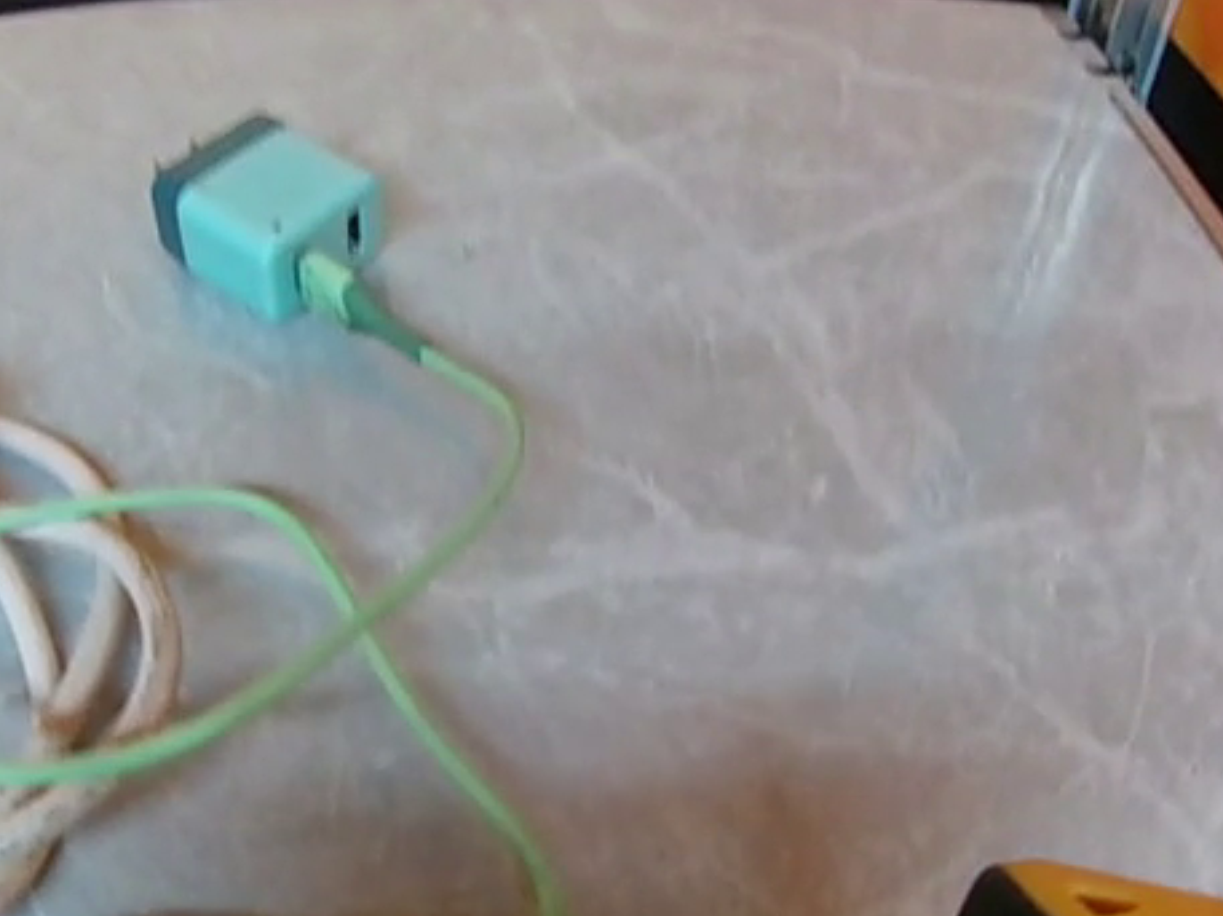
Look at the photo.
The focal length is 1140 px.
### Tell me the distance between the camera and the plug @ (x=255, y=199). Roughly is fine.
Around 26 cm.

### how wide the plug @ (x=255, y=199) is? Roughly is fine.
Around 5 cm.

